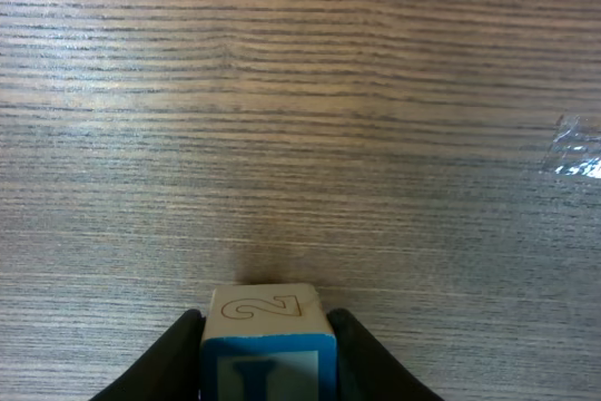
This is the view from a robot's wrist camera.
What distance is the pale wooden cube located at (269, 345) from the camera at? 3.1 inches
